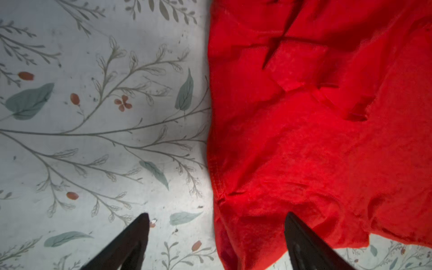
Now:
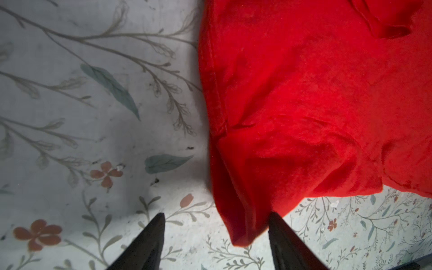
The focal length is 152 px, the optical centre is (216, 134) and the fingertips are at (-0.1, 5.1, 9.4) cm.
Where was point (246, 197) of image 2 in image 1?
[238, 249]
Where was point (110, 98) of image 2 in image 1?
[152, 178]
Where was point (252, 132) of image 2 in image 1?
[244, 196]
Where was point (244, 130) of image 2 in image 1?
[238, 195]
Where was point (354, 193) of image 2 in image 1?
[341, 246]
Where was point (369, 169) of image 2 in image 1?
[354, 223]
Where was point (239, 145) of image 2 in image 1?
[234, 206]
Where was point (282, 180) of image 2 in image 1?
[267, 235]
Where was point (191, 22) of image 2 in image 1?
[203, 129]
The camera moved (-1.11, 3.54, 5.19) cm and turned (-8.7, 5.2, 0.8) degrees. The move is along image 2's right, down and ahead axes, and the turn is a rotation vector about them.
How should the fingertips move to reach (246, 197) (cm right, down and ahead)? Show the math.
Same point in image 1: (238, 249)
Lens distortion: small
Without the rotation = (238, 249) rotated by (8.7, -5.2, -0.8) degrees = (224, 215)
Disparity in x = 224 - 246 = -22 px
Pixels from centre = 224 - 216 = 8 px
Depth = (focal length * move right - pixels from centre * move ahead) / disparity = (152 * (-1.11) - 8 * 5.19) / (-22) = (-168.72 - 41.52) / (-22) = -210.24 / (-22) = 9.6 cm
Right of the camera ~ 1.9 cm
Down from the camera ~ 3.7 cm
From the fingertips = (right, down, depth) - fingertips = (1.9, 3.7, 9.6) - (-0.1, 5.1, 9.4) = (2.0, -1.4, 0.2) cm
Between the fingers? maybe
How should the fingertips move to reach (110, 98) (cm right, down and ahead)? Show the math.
Same point in image 1: (152, 178)
Lens distortion: small, but non-square pixels can throw off triangulation
Depth ~ 8.3 cm
Right of the camera = (x - centre x) * depth / focal length = (110 - 216) * 8.3 / 152 = -5.8 cm
Down from the camera = (y - centre y) * depth / focal length = (98 - 134) * 8.3 / 152 = -2.0 cm
From the fingertips = (right, down, depth) - fingertips = (-5.8, -2.0, 8.3) - (-0.1, 5.1, 9.4) = (-5.7, -7.1, -1.1) cm
Between the fingers? no
